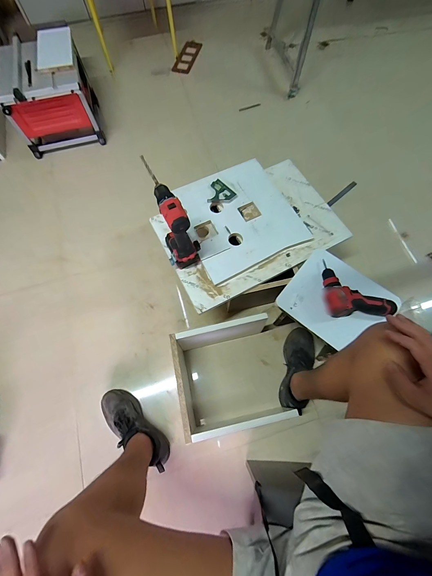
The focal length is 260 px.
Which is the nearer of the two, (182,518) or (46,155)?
(182,518)

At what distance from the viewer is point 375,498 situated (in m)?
0.425

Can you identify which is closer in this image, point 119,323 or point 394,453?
point 394,453

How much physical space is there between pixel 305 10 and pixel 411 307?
1.600 meters

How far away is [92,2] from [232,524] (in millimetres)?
2271

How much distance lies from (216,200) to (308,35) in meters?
0.996

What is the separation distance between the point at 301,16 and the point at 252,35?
0.350 meters

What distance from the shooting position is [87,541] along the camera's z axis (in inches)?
14.64

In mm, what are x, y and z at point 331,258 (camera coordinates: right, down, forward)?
(378, -97, 846)

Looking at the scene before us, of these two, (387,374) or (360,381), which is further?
(360,381)

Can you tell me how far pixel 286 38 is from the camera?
148.1 cm

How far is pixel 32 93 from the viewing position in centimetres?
104.4

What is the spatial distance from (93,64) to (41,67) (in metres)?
0.593

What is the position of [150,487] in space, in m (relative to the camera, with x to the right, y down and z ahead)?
(-0.201, 0.615, 0.801)

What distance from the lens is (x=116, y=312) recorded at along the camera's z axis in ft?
3.429

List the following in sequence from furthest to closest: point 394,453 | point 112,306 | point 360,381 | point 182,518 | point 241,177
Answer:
point 112,306 > point 241,177 > point 182,518 > point 360,381 > point 394,453

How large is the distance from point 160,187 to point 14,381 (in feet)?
2.805

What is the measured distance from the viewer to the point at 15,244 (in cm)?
113.2

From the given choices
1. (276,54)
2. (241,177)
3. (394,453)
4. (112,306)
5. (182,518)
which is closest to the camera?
(394,453)

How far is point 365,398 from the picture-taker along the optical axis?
1.633ft

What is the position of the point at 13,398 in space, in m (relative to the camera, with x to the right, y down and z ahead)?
(-0.700, 0.382, 0.898)

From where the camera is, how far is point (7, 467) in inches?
32.74

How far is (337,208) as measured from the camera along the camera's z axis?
2.000 metres
